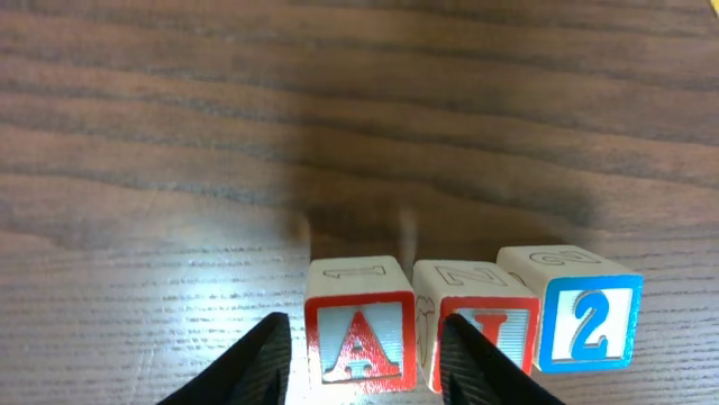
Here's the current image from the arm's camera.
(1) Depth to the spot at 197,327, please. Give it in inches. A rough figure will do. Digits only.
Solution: 5
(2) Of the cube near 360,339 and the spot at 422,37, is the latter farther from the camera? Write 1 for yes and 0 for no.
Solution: 1
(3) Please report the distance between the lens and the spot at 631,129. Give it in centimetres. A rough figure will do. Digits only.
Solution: 13
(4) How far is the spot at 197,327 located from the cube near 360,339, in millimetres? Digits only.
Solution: 65
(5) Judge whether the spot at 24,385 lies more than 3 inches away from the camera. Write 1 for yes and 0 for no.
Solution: 1
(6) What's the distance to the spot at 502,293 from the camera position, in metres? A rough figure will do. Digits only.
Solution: 0.10
